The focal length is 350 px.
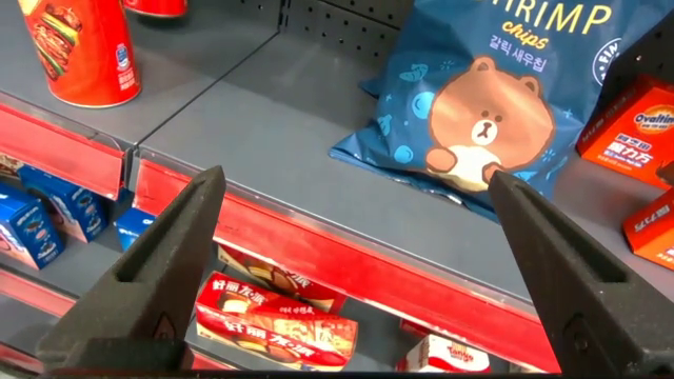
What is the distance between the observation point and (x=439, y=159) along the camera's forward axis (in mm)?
289

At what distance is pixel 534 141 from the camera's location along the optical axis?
0.27m

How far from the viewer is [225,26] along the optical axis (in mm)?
447

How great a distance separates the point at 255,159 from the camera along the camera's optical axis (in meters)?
0.29

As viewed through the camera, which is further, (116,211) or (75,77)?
(116,211)

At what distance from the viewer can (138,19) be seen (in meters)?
0.40

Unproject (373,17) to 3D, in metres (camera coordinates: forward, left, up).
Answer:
(0.440, -0.049, 0.219)

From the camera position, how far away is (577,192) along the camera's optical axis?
0.38 metres

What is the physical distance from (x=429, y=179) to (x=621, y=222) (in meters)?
0.23

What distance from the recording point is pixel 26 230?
0.52 metres

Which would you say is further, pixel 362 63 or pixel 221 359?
pixel 221 359

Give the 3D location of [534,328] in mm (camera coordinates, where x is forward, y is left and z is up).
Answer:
(255, -147, -104)

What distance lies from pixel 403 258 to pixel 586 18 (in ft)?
0.71

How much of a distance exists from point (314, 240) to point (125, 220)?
0.42 meters

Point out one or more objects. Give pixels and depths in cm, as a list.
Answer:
- bear (495, 95): 26.3 cm

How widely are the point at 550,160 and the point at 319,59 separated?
0.30 metres

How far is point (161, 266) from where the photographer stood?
79 mm

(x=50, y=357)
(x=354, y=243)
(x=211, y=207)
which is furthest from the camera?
(x=354, y=243)
